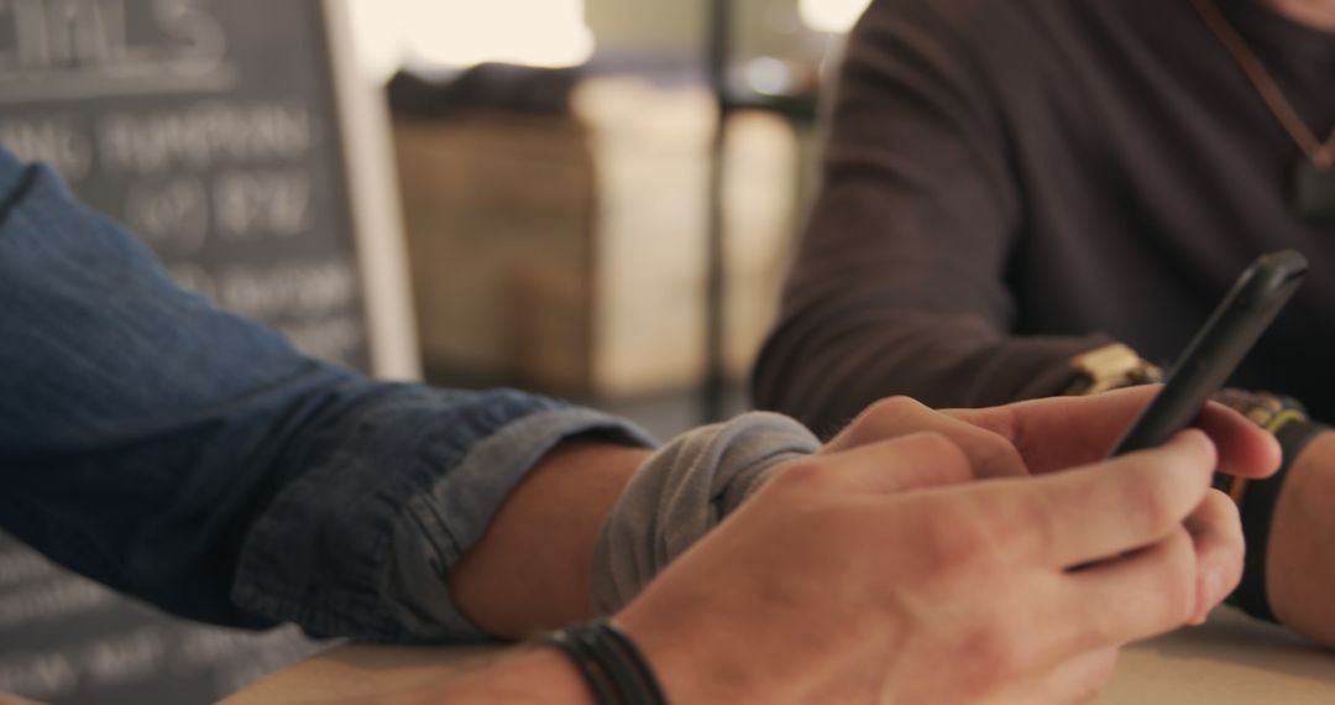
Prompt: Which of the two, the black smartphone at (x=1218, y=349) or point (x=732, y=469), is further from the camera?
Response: point (x=732, y=469)

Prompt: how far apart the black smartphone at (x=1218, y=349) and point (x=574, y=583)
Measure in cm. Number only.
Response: 38.5

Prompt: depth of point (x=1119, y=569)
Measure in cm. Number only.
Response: 77.8

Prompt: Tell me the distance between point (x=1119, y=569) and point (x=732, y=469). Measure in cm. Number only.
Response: 23.2

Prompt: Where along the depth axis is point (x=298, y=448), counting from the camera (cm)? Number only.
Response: 117.1

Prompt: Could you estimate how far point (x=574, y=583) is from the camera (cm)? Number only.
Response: 106.7

